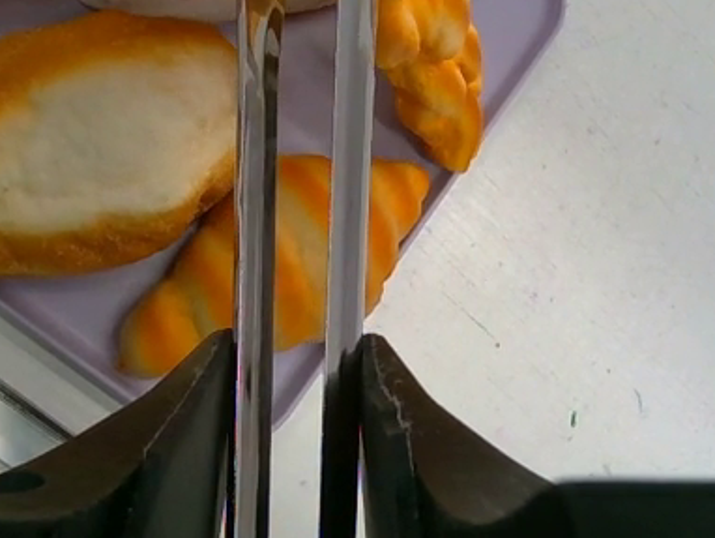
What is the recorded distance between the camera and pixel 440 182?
0.37m

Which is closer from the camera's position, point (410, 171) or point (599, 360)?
point (410, 171)

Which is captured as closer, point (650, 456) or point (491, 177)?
point (491, 177)

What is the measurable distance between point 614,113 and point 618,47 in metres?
0.04

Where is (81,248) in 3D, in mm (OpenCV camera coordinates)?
(-100, -7, 261)

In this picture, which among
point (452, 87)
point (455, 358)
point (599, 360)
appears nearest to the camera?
point (452, 87)

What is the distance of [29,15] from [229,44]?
83 millimetres

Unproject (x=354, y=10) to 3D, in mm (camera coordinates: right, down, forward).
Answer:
(-1, -48, 137)

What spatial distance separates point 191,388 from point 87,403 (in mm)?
215

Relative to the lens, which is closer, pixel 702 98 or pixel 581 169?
pixel 581 169

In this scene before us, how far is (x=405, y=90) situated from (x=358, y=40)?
0.627 feet

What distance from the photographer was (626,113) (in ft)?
1.38

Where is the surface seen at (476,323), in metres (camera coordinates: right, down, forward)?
(0.060, 0.028, 0.377)

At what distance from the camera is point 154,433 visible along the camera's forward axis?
9.1 cm

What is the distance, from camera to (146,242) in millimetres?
271

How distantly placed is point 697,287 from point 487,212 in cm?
14.8

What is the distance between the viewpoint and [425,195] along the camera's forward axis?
0.36m

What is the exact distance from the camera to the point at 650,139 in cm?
42.8

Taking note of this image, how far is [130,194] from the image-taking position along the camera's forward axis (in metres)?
0.26

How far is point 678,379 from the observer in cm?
42.6

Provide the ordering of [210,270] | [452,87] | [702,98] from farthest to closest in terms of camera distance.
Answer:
1. [702,98]
2. [452,87]
3. [210,270]

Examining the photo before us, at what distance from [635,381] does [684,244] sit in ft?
0.28

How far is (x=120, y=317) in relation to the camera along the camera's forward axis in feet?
0.99
